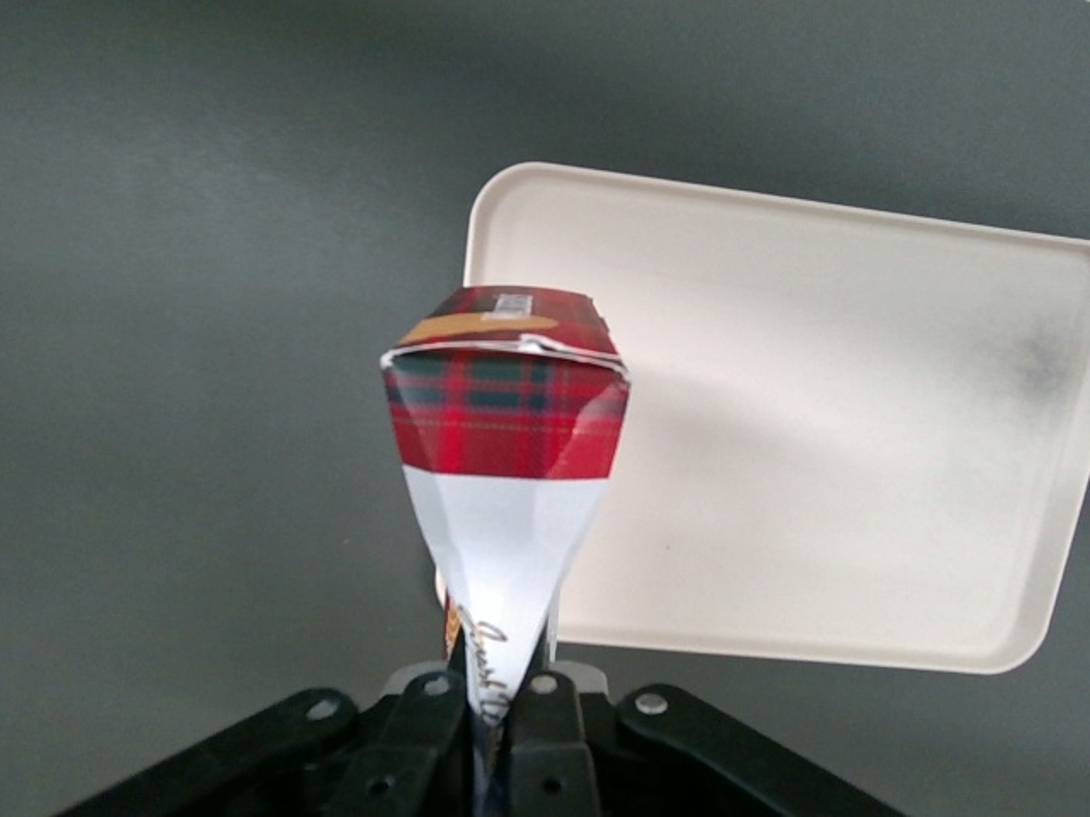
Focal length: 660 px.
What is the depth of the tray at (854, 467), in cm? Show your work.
Physical size ≈ 26.9 cm
Edge pixels: (750, 654), (793, 202)
Apparent size = √((793 - 750)² + (654 - 202)²) = 454 px
Depth = focal length · physical size / apparent size = 660 · 26.9 / 454 = 39.1 cm
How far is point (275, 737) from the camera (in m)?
0.101
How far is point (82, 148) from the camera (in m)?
0.337
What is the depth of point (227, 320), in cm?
35.7
